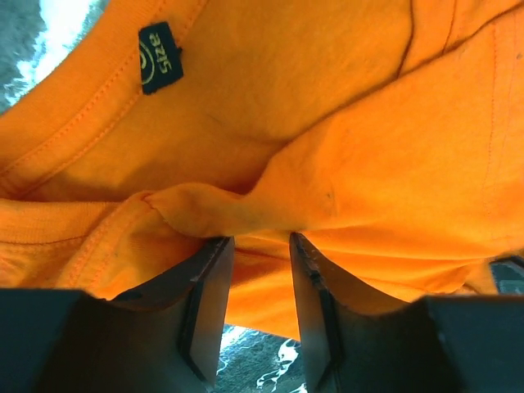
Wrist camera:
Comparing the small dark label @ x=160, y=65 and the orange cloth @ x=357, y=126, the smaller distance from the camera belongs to the small dark label.
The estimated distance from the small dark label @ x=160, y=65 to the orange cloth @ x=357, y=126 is 0.08 metres.
